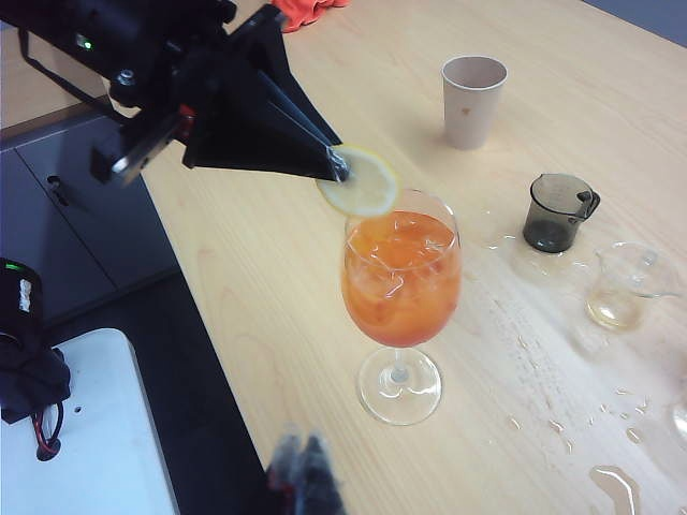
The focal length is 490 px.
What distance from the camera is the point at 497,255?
51.1 cm

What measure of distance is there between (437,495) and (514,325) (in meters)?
0.17

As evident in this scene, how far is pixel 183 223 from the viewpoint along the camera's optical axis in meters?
0.58

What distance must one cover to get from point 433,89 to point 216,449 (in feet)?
3.27

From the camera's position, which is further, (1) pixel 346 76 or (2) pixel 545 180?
(1) pixel 346 76

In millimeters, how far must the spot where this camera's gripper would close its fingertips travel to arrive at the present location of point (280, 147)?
187

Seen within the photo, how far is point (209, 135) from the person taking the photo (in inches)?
9.84

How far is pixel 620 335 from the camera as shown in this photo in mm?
441

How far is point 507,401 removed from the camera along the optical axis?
410 millimetres

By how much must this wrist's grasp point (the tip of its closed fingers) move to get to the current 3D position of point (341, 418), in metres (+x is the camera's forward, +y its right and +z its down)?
(0.315, 0.002, 0.100)

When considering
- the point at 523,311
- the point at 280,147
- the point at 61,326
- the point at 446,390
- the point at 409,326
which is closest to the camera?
the point at 280,147

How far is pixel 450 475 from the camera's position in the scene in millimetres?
376

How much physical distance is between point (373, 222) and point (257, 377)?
215 mm

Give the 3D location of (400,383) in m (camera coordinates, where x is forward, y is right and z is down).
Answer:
(0.426, 0.045, 0.111)

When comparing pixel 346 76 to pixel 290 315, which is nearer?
pixel 290 315

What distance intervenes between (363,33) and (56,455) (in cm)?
75.2

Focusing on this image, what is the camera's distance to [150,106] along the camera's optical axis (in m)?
0.23

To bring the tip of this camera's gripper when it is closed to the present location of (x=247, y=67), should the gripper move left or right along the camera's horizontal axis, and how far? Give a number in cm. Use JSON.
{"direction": "left", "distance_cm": 4.1}

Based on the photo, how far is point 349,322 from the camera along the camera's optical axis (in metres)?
0.47

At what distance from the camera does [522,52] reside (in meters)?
0.77

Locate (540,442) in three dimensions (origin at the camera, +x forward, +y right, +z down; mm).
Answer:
(387, 150, 147)

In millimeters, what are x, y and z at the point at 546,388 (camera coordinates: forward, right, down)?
(415, 167, 112)

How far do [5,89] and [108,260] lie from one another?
495mm

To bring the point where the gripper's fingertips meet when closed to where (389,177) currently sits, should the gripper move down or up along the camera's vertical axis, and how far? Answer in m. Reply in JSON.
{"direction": "up", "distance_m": 0.079}

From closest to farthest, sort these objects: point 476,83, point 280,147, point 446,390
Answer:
1. point 280,147
2. point 446,390
3. point 476,83

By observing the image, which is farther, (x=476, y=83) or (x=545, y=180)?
(x=476, y=83)

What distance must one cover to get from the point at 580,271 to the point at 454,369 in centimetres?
17.1
